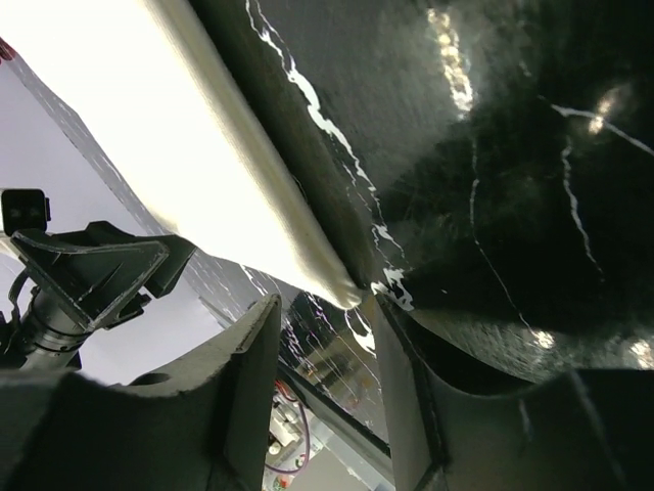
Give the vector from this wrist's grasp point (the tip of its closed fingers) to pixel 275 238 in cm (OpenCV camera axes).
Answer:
(-2.0, -2.4, 0.4)

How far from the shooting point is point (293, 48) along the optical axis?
0.093 m

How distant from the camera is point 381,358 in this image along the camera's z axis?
0.131 meters

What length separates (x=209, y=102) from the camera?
0.115 metres

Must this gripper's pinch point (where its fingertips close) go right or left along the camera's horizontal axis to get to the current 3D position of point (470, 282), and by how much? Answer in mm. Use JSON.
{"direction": "right", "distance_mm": 38}

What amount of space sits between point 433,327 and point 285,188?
68 mm

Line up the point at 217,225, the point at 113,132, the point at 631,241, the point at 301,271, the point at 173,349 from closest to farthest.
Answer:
1. the point at 631,241
2. the point at 301,271
3. the point at 217,225
4. the point at 113,132
5. the point at 173,349

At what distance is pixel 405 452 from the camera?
0.092 meters

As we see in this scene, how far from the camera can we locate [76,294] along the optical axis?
314 mm

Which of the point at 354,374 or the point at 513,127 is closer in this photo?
the point at 513,127

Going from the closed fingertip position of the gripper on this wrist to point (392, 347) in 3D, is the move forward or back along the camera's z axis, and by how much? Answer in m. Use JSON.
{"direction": "back", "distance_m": 0.041}

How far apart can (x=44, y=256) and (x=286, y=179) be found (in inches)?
11.12

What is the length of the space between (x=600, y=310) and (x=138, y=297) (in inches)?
14.75

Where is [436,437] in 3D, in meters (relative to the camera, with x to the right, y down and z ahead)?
(0.017, 0.031, 0.065)

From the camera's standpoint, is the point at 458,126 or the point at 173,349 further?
the point at 173,349

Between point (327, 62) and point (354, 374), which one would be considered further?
point (354, 374)

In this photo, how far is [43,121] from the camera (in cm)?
65.9

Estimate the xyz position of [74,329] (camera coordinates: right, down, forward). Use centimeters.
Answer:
(-22.8, 7.1, 35.1)

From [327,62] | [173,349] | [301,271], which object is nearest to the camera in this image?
[327,62]

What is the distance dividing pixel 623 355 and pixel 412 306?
6.4cm

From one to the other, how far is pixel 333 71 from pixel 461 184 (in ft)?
0.122

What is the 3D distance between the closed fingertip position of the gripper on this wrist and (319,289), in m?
0.013

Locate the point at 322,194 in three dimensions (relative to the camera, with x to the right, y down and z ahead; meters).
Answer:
(-0.003, -0.018, 0.131)

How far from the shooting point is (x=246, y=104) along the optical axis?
0.121 metres

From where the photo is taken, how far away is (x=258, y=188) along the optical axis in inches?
5.19

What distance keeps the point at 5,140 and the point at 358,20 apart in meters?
0.788

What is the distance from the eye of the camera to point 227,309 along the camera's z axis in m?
0.577
